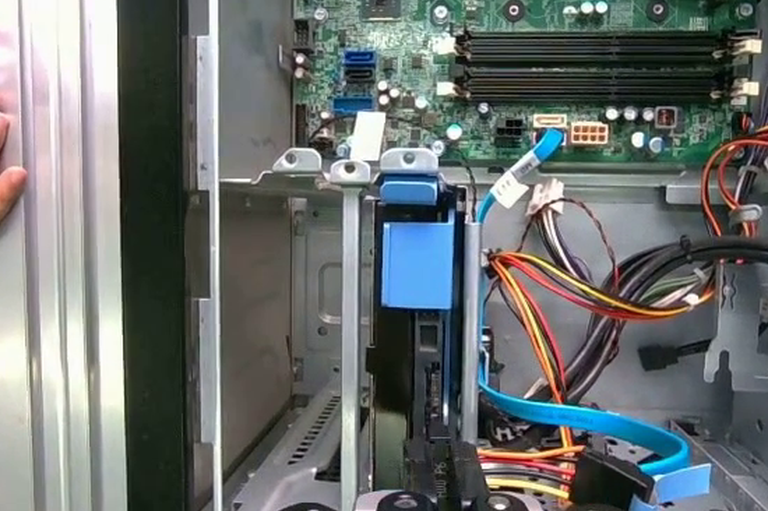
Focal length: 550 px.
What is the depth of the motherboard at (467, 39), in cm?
28.4
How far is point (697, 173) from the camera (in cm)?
30.1
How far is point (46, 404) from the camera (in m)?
0.36
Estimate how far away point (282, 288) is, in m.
0.31
